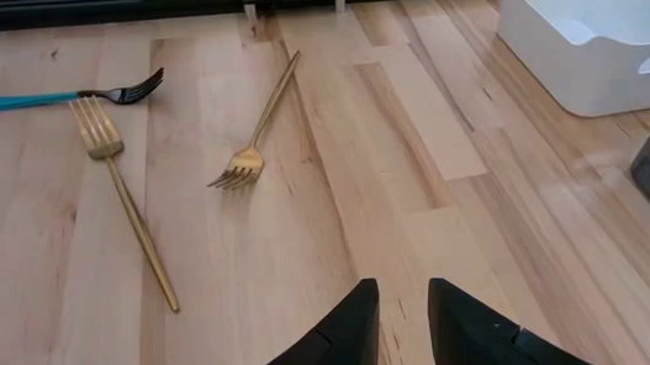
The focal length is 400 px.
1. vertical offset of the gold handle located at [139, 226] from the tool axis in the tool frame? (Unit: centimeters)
The gripper's vertical error to the gold handle located at [139, 226], expressed in its own frame, is 4.4 cm down.
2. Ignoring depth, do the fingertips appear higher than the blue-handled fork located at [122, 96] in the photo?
No.
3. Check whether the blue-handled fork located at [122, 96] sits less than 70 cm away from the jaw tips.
Yes
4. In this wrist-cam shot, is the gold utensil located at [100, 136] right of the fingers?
No
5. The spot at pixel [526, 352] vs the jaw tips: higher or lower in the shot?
In the shot, the spot at pixel [526, 352] appears lower than the jaw tips.
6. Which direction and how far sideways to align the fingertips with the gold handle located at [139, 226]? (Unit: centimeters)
17.4 cm left to line up with the gold handle located at [139, 226].
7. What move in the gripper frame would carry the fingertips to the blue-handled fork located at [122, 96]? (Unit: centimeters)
The hand-frame displacement from the fingertips to the blue-handled fork located at [122, 96] is 23.6 cm left, 3.7 cm up and 28.1 cm forward.
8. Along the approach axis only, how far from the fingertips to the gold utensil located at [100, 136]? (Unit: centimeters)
About 23.3 cm, forward only.
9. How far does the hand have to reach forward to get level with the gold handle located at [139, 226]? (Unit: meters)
Approx. 0.165 m.
